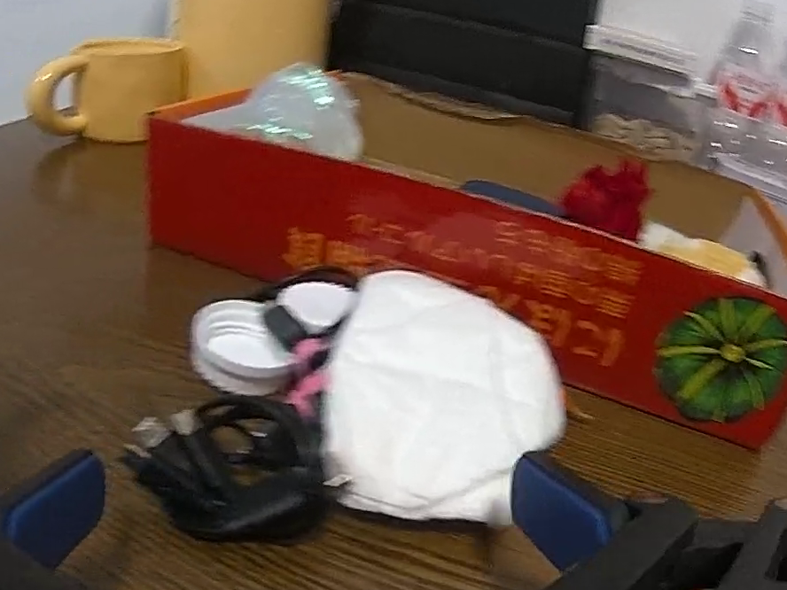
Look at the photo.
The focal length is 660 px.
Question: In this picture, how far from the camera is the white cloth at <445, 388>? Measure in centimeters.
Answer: 21.0 centimetres

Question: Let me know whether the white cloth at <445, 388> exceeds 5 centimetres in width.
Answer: yes

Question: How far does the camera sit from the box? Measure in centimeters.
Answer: 23.3 centimetres

